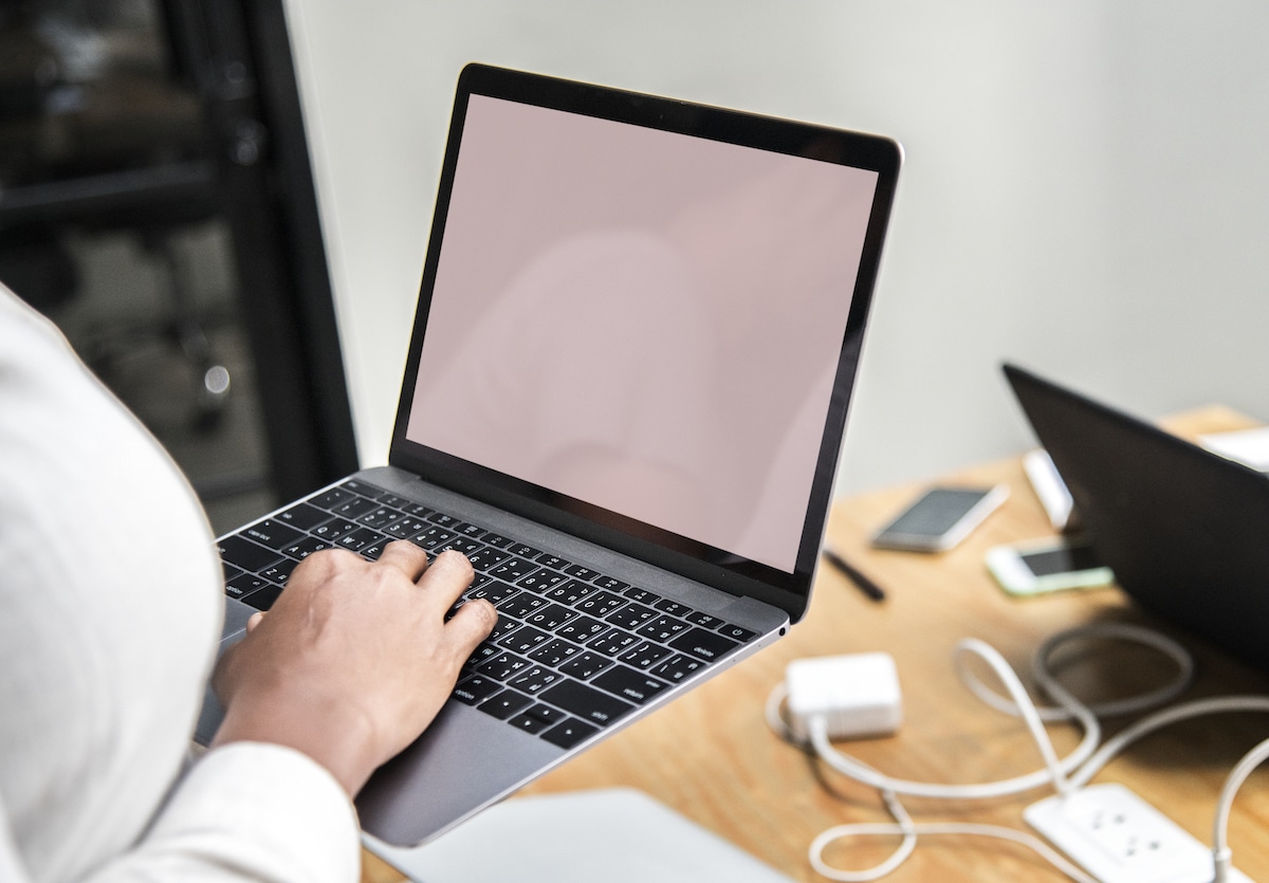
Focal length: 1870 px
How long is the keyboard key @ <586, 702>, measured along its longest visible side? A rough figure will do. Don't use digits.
four centimetres

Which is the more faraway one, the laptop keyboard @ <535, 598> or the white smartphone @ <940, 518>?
the white smartphone

